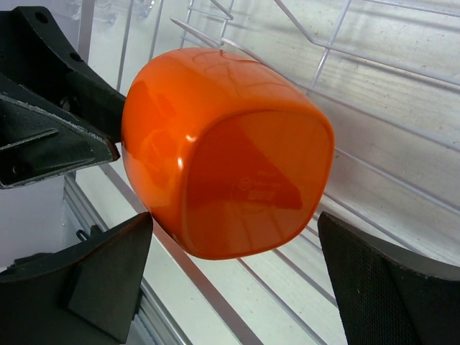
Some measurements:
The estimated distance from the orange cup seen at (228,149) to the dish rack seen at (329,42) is 6in.
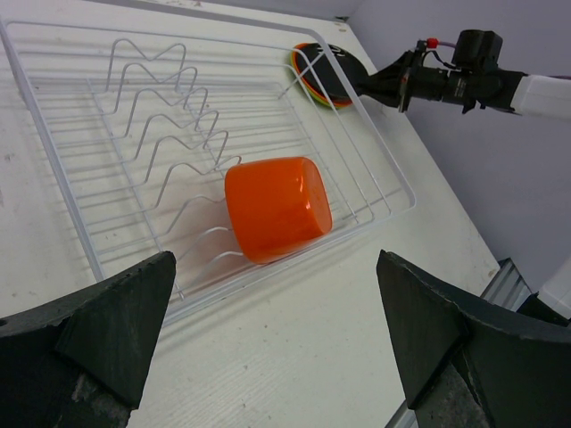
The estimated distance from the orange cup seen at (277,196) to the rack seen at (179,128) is 8in.
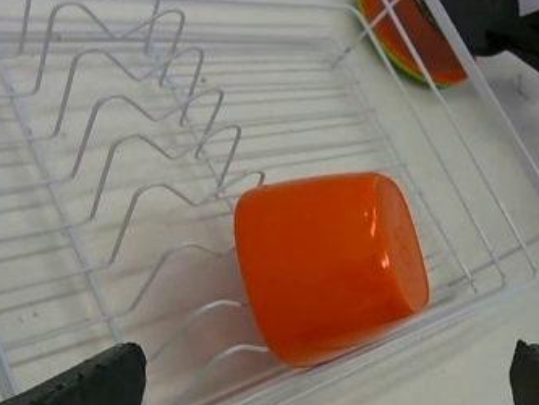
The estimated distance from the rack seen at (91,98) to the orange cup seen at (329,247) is 9in.
